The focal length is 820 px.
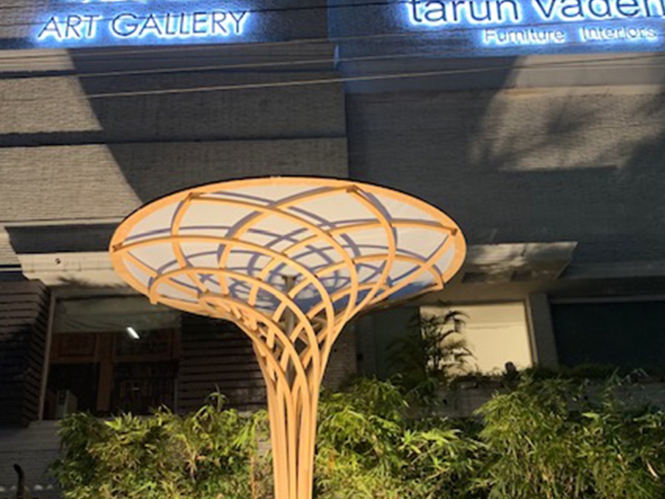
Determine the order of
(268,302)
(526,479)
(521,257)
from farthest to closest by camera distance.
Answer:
(521,257)
(268,302)
(526,479)

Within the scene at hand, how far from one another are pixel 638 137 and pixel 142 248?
25.2ft

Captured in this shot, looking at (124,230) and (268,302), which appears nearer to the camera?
(124,230)

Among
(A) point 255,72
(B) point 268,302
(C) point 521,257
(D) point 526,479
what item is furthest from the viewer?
(A) point 255,72

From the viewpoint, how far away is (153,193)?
10.2m

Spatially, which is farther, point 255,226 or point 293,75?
point 293,75

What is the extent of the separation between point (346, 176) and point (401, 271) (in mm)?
4115

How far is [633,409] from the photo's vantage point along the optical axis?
549 centimetres

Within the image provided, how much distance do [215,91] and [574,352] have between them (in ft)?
18.6

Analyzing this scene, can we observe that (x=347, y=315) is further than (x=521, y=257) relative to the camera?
No

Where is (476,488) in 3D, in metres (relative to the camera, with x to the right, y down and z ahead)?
(1.07, 1.76, 6.07)

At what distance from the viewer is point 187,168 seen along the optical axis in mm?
10266

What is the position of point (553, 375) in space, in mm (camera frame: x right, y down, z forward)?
(2315, 1320, 8590)

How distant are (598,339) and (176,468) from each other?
19.3 feet

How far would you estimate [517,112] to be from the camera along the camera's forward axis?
11201 mm

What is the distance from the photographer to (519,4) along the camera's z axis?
461 inches

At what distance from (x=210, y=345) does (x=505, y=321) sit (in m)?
3.72

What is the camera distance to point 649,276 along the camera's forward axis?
988 centimetres

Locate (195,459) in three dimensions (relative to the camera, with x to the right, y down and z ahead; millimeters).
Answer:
(-1093, 1678, 6608)

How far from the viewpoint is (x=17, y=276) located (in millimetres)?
9708

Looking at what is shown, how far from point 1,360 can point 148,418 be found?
2539mm

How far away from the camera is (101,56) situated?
429 inches

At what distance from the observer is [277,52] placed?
1095cm
